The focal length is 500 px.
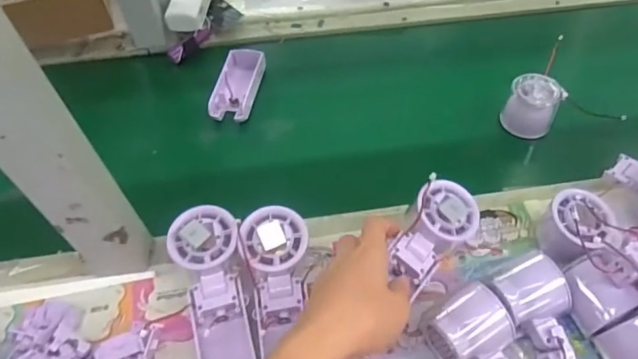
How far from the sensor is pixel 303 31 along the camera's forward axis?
0.704 m

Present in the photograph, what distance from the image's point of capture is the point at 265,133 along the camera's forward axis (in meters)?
0.605

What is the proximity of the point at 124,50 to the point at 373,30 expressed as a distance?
33.7 centimetres

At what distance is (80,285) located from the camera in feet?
1.567

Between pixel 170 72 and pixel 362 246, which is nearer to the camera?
pixel 362 246

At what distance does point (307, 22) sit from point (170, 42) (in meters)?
0.189

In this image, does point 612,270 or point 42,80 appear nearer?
point 42,80

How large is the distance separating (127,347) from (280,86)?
0.351 m

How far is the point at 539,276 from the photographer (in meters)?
0.404

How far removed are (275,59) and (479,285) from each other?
0.401m

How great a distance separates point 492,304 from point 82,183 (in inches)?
12.81

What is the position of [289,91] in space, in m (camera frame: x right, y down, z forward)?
(-0.036, -0.111, 0.632)

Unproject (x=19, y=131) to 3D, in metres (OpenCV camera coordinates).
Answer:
(-0.185, -0.030, 0.325)

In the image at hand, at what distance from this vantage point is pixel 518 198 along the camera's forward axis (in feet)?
1.658

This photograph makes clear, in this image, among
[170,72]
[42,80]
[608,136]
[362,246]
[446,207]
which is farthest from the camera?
[608,136]

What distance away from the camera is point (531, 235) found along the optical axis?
0.478 m

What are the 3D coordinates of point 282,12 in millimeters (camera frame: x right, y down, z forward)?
(-52, -240, 716)

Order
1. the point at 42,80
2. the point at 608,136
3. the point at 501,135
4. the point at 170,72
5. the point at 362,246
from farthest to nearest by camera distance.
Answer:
the point at 608,136 > the point at 170,72 > the point at 501,135 > the point at 362,246 > the point at 42,80

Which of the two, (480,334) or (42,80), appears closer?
(42,80)

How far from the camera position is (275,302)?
0.426m

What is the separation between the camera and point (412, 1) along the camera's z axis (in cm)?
71.5

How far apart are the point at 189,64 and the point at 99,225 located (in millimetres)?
319

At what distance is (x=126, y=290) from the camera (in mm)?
466
